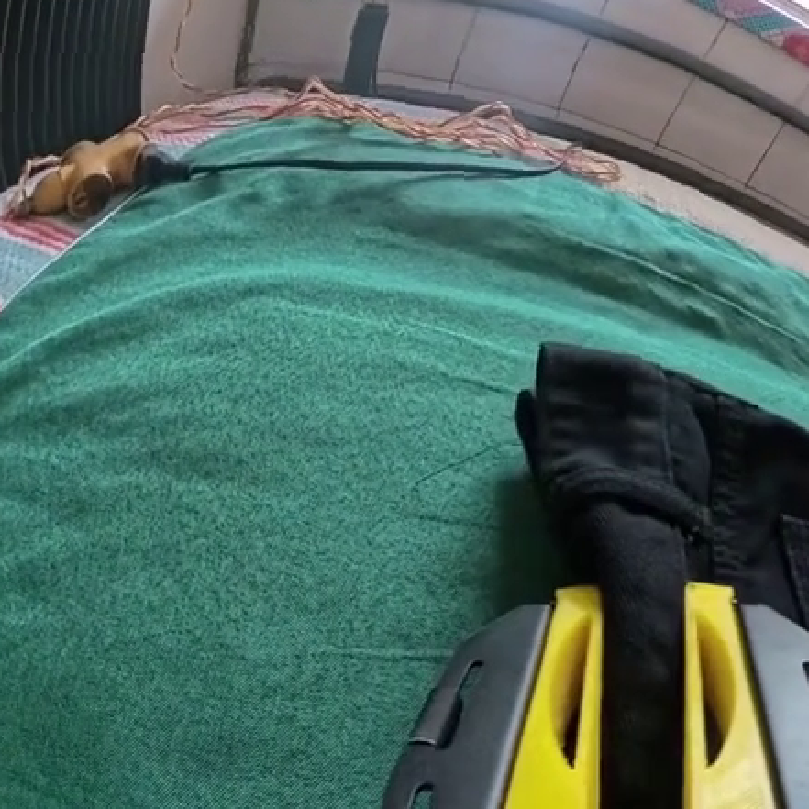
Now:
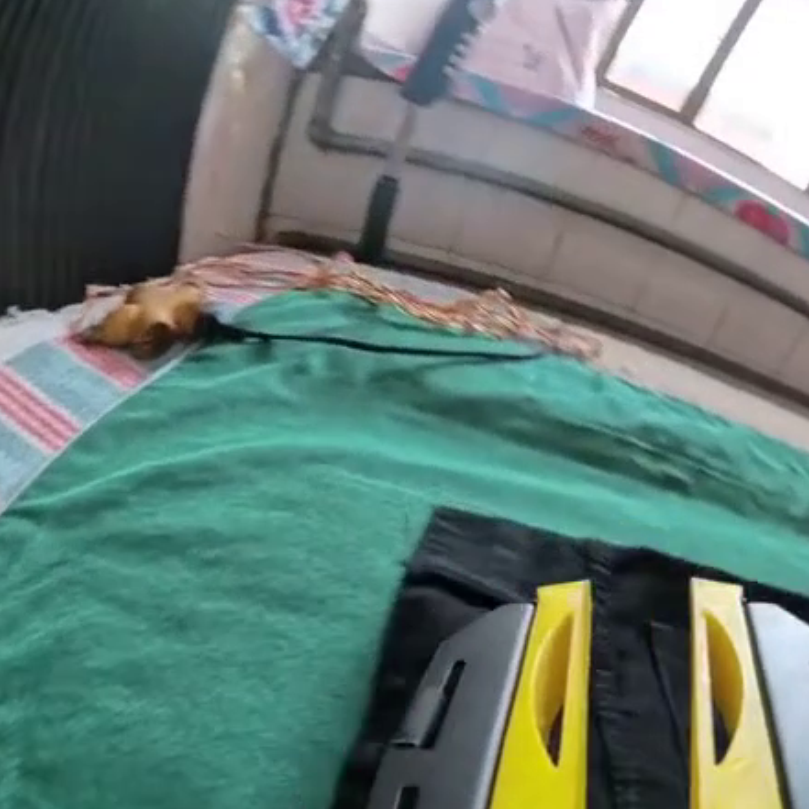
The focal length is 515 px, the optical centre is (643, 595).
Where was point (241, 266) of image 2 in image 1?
[201, 111]
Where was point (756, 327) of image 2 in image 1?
[799, 172]
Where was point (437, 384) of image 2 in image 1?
[415, 200]
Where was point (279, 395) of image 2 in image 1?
[224, 229]
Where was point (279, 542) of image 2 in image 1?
[199, 393]
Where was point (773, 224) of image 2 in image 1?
out of view
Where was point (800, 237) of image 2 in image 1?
out of view
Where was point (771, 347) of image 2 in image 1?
out of view
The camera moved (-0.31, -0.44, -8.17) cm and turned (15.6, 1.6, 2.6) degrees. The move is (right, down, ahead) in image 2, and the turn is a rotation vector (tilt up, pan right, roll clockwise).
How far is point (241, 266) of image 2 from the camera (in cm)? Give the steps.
Same point in image 1: (201, 111)
Lens distortion: too large to triangulate
Depth ≈ 55.9 cm
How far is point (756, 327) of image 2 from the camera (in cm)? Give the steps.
Same point in image 1: (799, 172)
Lens distortion: too large to triangulate
Depth ≈ 152.4 cm
